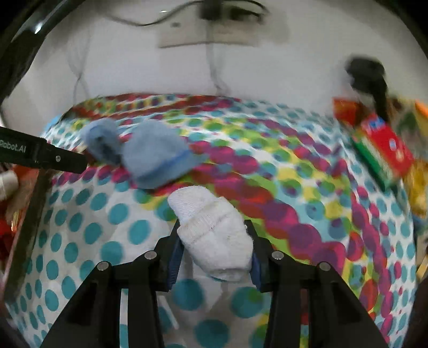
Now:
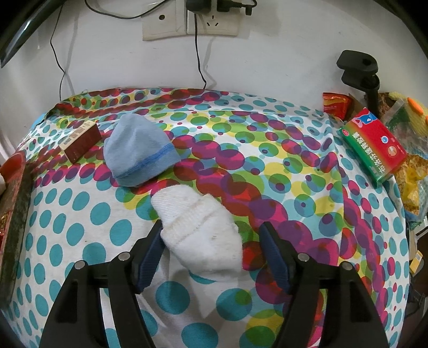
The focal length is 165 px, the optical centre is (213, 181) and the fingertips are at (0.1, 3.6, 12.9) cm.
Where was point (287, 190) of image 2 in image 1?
[298, 195]
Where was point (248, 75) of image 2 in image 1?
[261, 82]
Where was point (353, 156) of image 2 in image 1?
[362, 162]
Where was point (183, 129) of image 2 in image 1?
[199, 135]
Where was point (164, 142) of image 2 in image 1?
[180, 147]
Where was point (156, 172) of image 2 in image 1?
[173, 175]
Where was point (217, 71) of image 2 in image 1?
[230, 78]
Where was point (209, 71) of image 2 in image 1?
[222, 78]
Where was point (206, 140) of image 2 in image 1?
[222, 145]
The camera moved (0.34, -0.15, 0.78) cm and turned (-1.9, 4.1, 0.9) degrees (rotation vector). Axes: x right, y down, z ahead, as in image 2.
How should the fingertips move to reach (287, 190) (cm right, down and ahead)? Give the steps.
In image 1: (298, 195)
Lens distortion: too large to triangulate
Estimated depth ≈ 14.4 cm
Right of the camera ≈ 6.9 cm
Down from the camera ≈ 0.8 cm
Offset = (right, down, depth) − fingertips = (6.9, 0.8, 14.4) − (0.1, 3.6, 12.9) = (6.8, -2.8, 1.5) cm
Is that point where the fingertips would close? no
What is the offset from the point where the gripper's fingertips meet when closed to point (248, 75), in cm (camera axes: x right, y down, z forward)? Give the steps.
In image 1: (261, 82)
Lens distortion: too large to triangulate
Estimated depth ≈ 24.7 cm
Right of the camera ≈ 6.3 cm
Down from the camera ≈ -19.2 cm
Offset = (right, down, depth) − fingertips = (6.3, -19.2, 24.7) − (0.1, 3.6, 12.9) = (6.2, -22.8, 11.8) cm
Is that point where the fingertips would close? no
